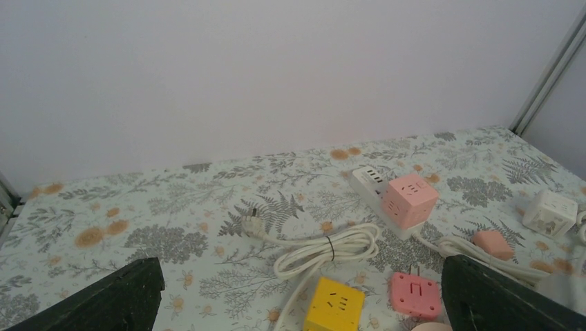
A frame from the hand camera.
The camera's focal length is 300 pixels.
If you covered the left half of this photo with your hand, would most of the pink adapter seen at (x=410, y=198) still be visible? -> yes
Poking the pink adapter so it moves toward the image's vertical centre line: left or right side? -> right
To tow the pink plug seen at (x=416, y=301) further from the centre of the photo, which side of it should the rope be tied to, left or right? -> right
